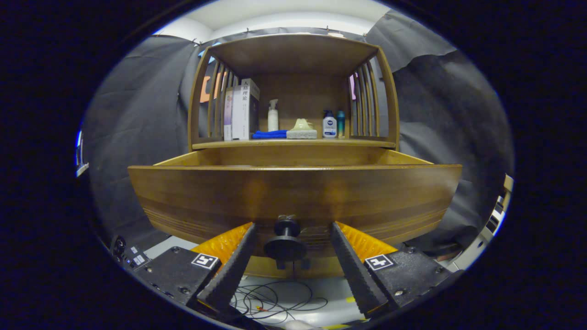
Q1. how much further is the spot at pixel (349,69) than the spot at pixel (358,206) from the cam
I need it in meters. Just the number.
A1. 0.335

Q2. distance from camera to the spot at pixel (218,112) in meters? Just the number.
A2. 0.438

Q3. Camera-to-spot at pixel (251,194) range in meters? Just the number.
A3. 0.136

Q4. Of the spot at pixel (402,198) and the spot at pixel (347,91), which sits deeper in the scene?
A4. spot at pixel (347,91)

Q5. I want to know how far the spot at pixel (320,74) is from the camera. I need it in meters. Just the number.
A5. 0.575

